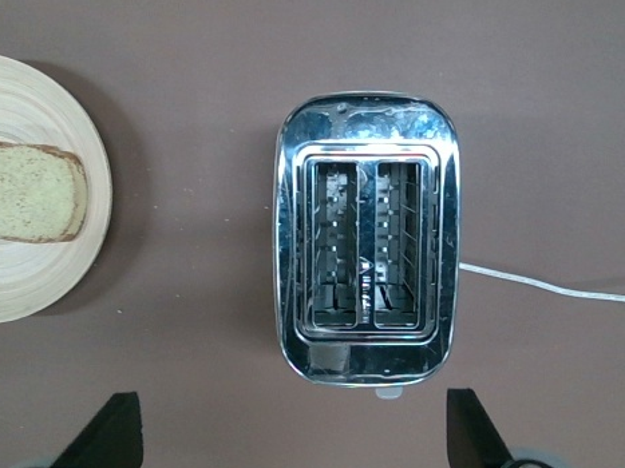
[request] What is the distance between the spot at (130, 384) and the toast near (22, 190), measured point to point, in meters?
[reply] 0.263 meters
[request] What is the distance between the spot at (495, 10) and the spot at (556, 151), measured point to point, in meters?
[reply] 0.177 meters
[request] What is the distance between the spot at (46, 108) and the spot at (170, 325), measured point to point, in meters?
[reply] 0.289 meters
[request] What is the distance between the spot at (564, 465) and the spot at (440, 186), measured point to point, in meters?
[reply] 0.435 meters
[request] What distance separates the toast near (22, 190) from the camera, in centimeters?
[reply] 59.2 centimeters
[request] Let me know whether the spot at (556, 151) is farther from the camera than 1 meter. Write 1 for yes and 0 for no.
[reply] 0
